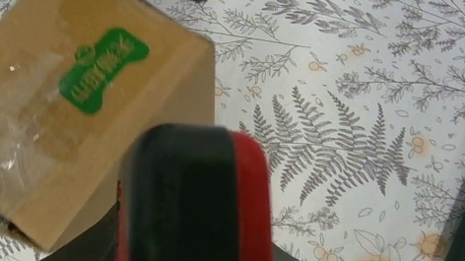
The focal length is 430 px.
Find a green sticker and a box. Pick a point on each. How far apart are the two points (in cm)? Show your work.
Green sticker: pixel (118, 49), depth ≈ 19.3 cm
Box: pixel (87, 69), depth ≈ 19.1 cm
Gap in the image plane ≈ 1.7 cm
Depth gap = 19.3 - 19.1 = 0.2 cm
Distance = √(gap in the image plane² + depth gap²) = √(1.7² + 0.2²) = 1.7 cm
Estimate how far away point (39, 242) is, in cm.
17.0
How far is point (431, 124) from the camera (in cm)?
35.5
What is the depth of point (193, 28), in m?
0.395
